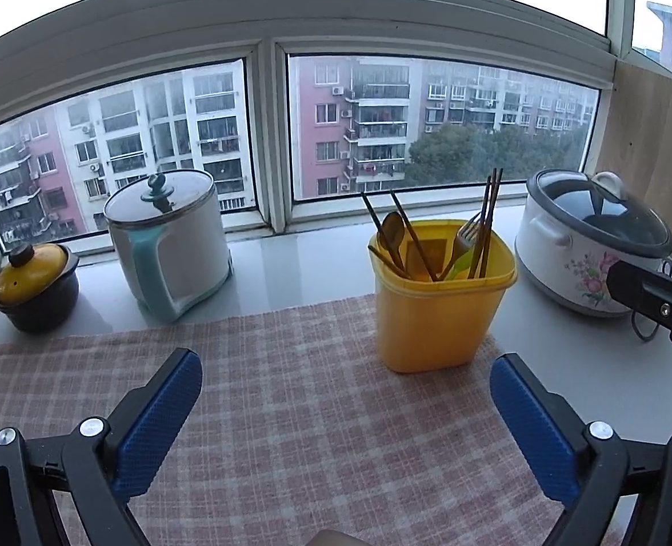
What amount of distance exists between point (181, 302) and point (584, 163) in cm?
106.9

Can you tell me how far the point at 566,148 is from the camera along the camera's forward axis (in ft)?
2.521

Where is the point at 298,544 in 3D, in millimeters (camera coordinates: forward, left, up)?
(237, 34, -236)

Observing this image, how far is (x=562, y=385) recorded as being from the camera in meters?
0.355

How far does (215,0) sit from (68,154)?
1.269 ft

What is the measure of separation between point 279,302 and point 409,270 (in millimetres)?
193

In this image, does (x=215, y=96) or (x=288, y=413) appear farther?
(x=215, y=96)

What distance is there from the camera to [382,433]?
12.96 inches

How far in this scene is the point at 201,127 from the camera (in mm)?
545

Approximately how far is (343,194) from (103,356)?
52.6 cm

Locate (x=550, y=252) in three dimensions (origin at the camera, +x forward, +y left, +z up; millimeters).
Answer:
(433, -303, 26)

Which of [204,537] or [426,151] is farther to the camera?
[426,151]

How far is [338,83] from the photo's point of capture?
0.558 meters

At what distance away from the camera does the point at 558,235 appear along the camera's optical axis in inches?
15.72

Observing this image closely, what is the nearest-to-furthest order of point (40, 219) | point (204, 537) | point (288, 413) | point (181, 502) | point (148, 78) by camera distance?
point (204, 537), point (181, 502), point (288, 413), point (148, 78), point (40, 219)

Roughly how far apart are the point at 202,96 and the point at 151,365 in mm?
431

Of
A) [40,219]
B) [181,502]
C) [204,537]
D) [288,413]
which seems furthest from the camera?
[40,219]

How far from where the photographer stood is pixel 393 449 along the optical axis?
0.315m

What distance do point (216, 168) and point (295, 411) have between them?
0.453 meters

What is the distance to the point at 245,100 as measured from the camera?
20.96 inches

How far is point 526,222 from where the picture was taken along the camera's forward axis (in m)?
0.491

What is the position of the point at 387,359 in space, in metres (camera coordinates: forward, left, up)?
(0.387, -0.057, -0.098)
